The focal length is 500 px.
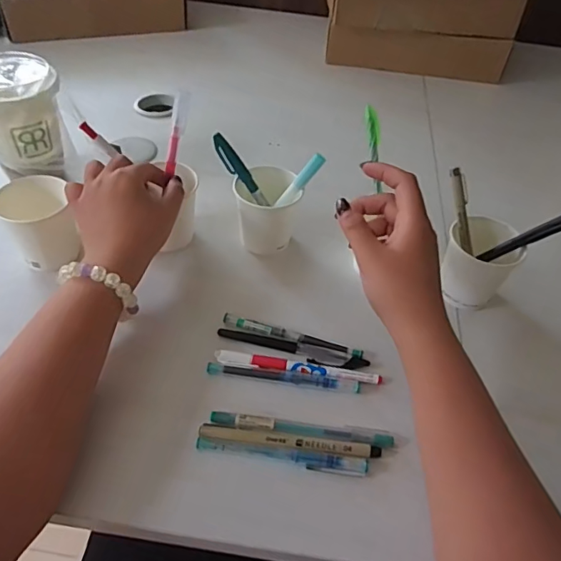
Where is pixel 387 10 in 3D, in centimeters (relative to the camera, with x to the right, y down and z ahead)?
(16.7, -42.2, 78.8)

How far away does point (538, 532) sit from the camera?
11.51 inches

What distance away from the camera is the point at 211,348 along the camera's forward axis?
44.6 cm

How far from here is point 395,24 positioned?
805mm

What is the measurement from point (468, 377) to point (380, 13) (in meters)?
0.66

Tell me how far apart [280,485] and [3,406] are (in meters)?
0.20

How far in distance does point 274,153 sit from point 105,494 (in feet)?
1.54

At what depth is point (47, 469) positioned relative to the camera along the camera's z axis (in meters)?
0.34

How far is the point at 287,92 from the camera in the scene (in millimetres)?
767

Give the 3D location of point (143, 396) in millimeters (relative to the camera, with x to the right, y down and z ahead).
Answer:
(-111, 94, 410)

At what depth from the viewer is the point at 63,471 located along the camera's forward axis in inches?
13.63

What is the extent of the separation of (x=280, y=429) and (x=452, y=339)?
147mm

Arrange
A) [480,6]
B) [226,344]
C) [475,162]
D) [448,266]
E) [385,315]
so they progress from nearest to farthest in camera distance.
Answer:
[385,315] < [226,344] < [448,266] < [480,6] < [475,162]

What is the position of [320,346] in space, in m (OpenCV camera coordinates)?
(0.036, 0.059, 0.455)

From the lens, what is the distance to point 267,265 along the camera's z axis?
527mm

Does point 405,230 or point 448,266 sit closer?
point 405,230

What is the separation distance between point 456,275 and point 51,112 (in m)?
0.45

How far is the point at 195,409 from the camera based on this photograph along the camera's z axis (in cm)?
40.6

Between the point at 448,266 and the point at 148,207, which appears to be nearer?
the point at 148,207

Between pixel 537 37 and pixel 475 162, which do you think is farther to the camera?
pixel 537 37

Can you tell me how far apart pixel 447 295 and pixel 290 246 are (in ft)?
0.56

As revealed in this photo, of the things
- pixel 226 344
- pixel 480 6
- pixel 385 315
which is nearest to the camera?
pixel 385 315

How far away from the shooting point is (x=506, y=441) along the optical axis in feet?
1.06
